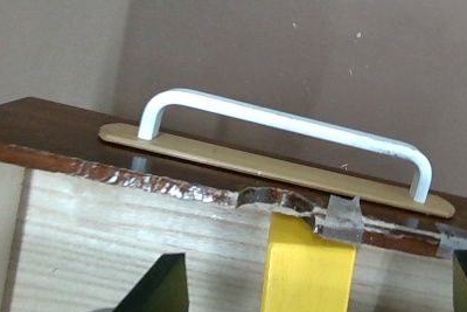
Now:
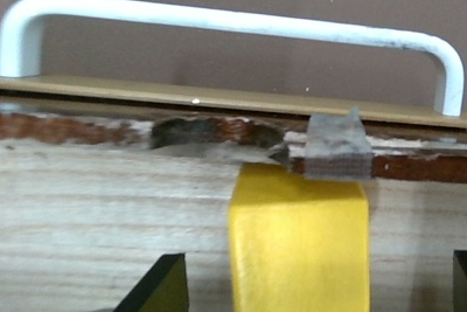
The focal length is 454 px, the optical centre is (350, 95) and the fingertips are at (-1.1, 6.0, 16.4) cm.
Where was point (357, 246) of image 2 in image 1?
[344, 278]
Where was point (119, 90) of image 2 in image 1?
[212, 159]
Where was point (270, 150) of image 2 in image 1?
[301, 213]
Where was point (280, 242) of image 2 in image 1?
[297, 269]
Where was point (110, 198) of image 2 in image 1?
[181, 213]
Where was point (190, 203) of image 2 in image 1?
[234, 225]
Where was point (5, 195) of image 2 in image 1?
[112, 201]
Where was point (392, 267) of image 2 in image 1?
[364, 289]
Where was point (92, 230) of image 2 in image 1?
[165, 233]
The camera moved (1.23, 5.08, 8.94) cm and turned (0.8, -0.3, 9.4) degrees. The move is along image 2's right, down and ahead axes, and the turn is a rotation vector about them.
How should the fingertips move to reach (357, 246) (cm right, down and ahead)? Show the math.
In image 1: (344, 278)
Lens distortion: small
With the camera's turn undone = (344, 278) rotated by (-0.8, 0.3, -9.4) degrees = (377, 284)
Disparity in y = 284 - 246 = 38 px
Pixels from centre = 284 - 95 = 189 px
Depth = (focal length * move down - pixels from centre * move ahead) / disparity = (454 * 5.08 - 189 * 8.94) / 38 = (2306.32 - 1689.66) / 38 = 616.66 / 38 = 16.2 cm
Right of the camera = (x - centre x) * depth / focal length = (357 - 350) * 16.2 / 454 = 0.2 cm
Down from the camera = (y - centre y) * depth / focal length = (246 - 95) * 16.2 / 454 = 5.4 cm
From the fingertips = (right, down, depth) - fingertips = (0.2, 5.4, 16.2) - (-1.1, 6.0, 16.4) = (1.3, -0.6, -0.2) cm
If I closed now, would that point be between the fingertips? yes
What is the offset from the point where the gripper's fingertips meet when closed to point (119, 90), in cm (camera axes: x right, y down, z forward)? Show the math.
In image 1: (212, 159)
Lens distortion: small
With the camera's turn undone = (212, 159) rotated by (-0.8, 0.3, -9.4) degrees = (227, 187)
Disparity in x = 227 - 119 = 108 px
Pixels from centre = 227 - 350 = -123 px
Depth = (focal length * move right - pixels from centre * move ahead) / disparity = (454 * 1.23 - (-123) * 8.94) / 108 = (558.42 - (-1099.62)) / 108 = 1658.04 / 108 = 15.4 cm
Right of the camera = (x - centre x) * depth / focal length = (119 - 350) * 15.4 / 454 = -7.8 cm
Down from the camera = (y - centre y) * depth / focal length = (90 - 95) * 15.4 / 454 = -0.2 cm
From the fingertips = (right, down, depth) - fingertips = (-7.8, -0.2, 15.4) - (-1.1, 6.0, 16.4) = (-6.7, -6.2, -1.0) cm
If I closed now, would that point be between the fingertips? no
